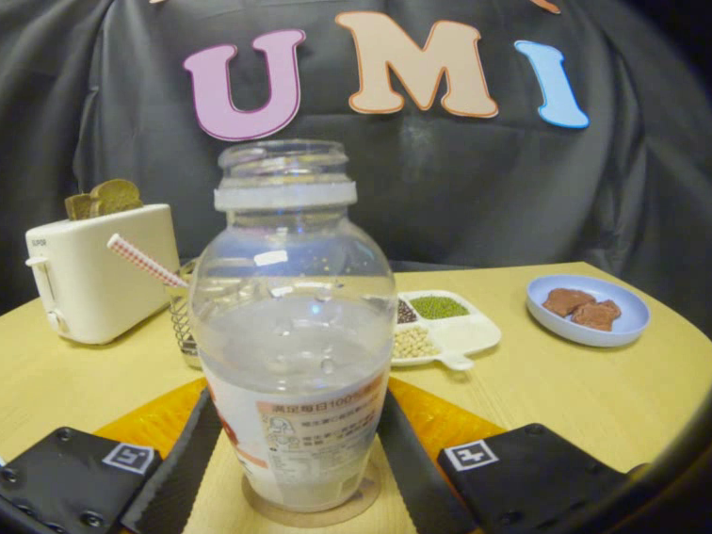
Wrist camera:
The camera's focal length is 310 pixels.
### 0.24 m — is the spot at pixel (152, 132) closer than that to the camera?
no

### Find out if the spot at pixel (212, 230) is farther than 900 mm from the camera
no

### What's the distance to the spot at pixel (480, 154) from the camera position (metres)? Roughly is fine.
Around 0.57 m.

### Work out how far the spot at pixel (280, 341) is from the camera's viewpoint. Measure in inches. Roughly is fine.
It's roughly 3 in from the lens.

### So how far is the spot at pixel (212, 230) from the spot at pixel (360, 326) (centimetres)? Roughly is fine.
My estimate is 69 cm.

